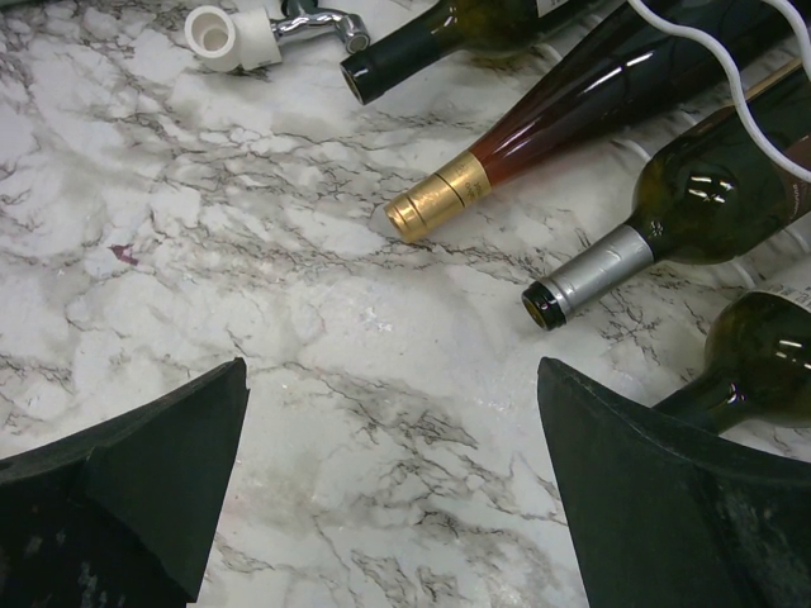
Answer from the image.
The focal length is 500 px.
Q: Quick one: depth of the white cap in centimetres? Roughly is fine.
A: It's 34 cm away.
Q: lateral delta fingertips to the white cap
Report lengths in centimetres. Roughly is fine.
A: About 12 cm left, I think.
Q: How far is the wine bottle near (491, 28) from where the picture was taken in centimetres? Roughly is fine.
A: It's roughly 30 cm from the lens.
Q: which way to nudge the arm for the wine bottle near (491, 28), left or right
A: Right for the wine bottle near (491, 28).
